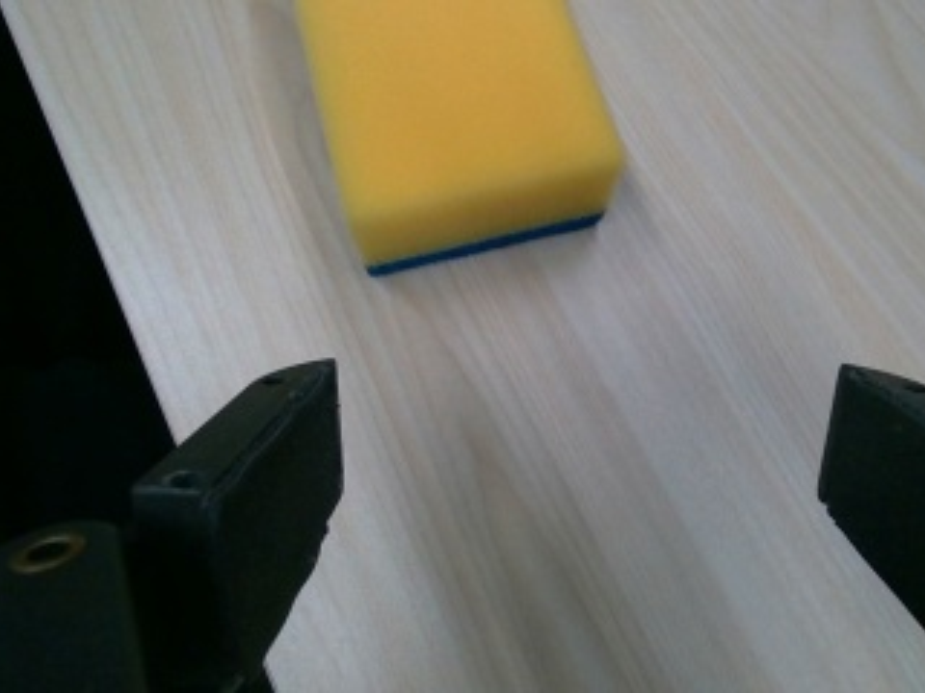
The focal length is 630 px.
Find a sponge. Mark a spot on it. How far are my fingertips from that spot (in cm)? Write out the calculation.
Where the fingertips would meet: at (568, 382), depth ≈ 11.2 cm
Sponge: at (449, 116), depth ≈ 15.0 cm
Forward = object depth - fingertip depth = 15.0 - 11.2 = 3.8 cm
Right of the fingertips ≈ -2.5 cm
Down from the fingertips ≈ -6.1 cm
Straight-line distance = sqrt(forward^2 + right^2 + down^2) = sqrt(3.8^2 + (-2.5)^2 + (-6.1)^2) = 7.6 cm
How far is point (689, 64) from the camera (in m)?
0.203
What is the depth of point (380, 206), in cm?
14.4
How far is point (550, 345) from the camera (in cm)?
17.5
